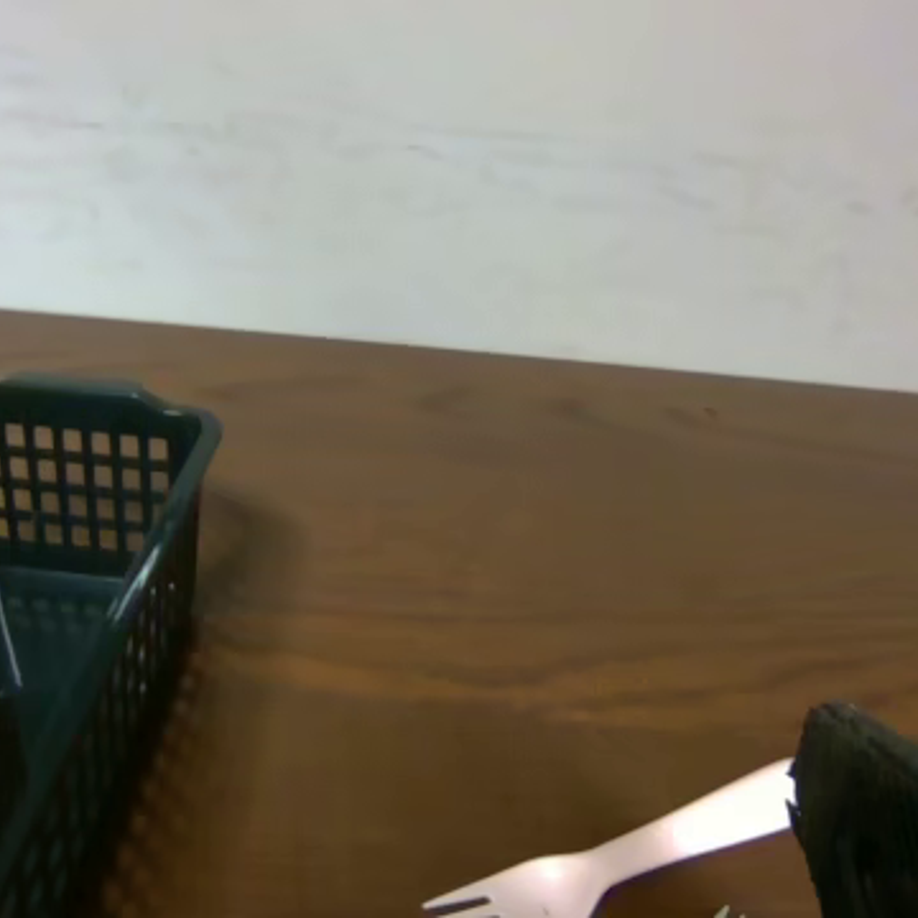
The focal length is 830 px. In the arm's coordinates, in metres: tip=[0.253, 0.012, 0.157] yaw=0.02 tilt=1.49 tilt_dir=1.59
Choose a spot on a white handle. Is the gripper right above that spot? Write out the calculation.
White handle: at (740, 814)
Going straight down, the gripper lands: below the image
Gap right in the image ≈ 0.122 m
Gap up in the image ≈ 0.125 m
Image right, in the arm's axes = (cos(yaw), sin(yaw)) = (cos(0.02), sin(0.02)) = (1.000, 0.020)
Image up, in the arm's axes = (-sin(yaw), cos(yaw)) = (-0.020, 1.000)
Move = gap right × image right + gap up × image up = 0.122 × (1.000, 0.020) + 0.125 × (-0.020, 1.000) = (0.119, 0.127) m
New position = tip + move = (0.253, 0.012) + (0.119, 0.127) = (0.372, 0.139) m
Length of the move = √(0.119² + 0.127²) = 0.174 m
Lined up (within 0.02 m)? 0.174 ≥ 0.02, so no
